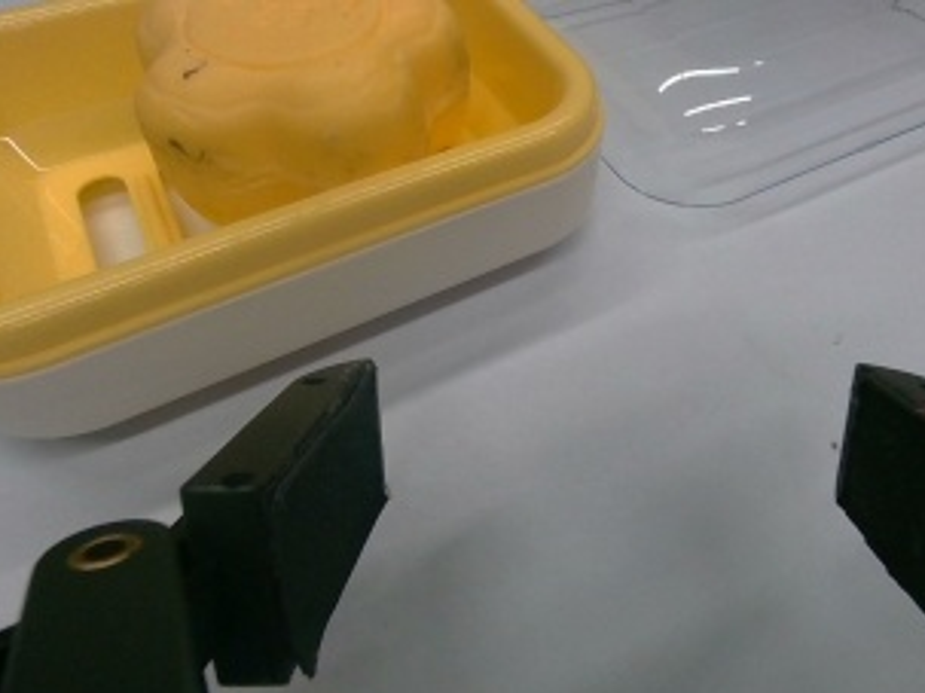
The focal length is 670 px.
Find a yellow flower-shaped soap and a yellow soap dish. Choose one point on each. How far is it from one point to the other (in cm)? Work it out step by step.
Yellow flower-shaped soap: at (300, 93), depth ≈ 11.3 cm
Yellow soap dish: at (68, 331), depth ≈ 9.9 cm
Difference across the image ≈ 5.1 cm
Depth difference = 11.3 - 9.9 = 1.4 cm
Total distance = √(difference across the image² + depth difference²) = √(5.1² + 1.4²) = 5.3 cm
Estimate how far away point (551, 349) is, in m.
0.138
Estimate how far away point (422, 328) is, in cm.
14.1
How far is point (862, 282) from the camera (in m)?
0.151
